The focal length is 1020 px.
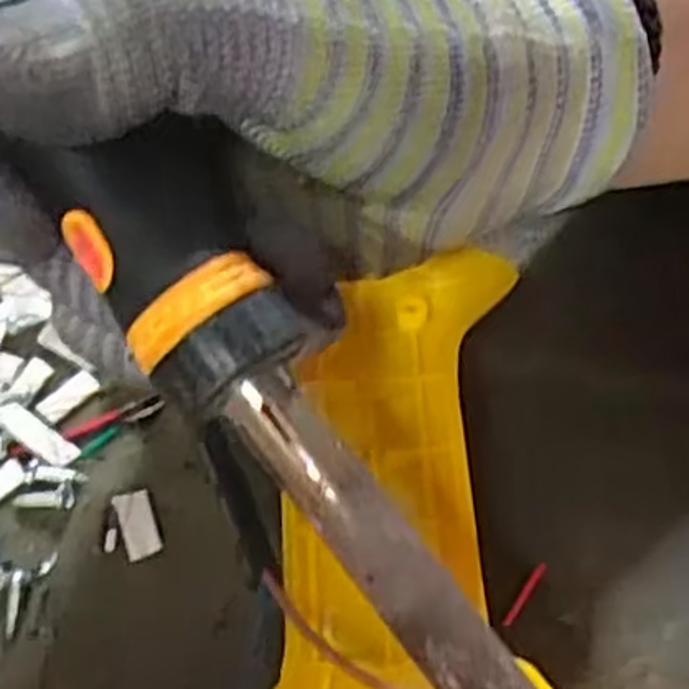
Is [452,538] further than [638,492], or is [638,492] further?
[638,492]

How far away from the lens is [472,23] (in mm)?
175

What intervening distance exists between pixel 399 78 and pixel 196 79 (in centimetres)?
3.5

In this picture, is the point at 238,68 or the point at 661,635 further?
the point at 661,635

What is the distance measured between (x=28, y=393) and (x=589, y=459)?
0.138 metres

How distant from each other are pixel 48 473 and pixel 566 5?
15.6 centimetres

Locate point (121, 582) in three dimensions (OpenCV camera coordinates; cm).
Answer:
(-5.0, 5.3, 22.9)

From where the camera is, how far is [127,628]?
0.731ft

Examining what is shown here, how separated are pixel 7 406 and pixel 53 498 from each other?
27mm

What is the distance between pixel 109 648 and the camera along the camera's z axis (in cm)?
22.1

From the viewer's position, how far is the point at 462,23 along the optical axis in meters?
0.173

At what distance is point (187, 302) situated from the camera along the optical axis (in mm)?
150

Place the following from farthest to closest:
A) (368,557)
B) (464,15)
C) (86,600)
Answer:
(86,600)
(464,15)
(368,557)

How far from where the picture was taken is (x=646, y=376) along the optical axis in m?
0.257

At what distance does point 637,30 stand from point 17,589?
0.578 feet

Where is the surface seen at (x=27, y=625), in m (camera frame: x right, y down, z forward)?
(-0.070, 0.061, 0.223)

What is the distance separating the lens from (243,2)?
0.153 metres

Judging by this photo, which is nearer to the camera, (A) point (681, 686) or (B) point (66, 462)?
(A) point (681, 686)

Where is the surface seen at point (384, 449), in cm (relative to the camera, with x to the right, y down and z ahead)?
(0.8, 2.2, 21.4)

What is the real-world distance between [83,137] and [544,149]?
9.4 cm

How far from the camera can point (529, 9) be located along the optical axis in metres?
0.191

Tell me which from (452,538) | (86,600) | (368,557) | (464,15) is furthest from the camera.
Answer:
(86,600)

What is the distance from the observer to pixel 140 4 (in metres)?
0.146
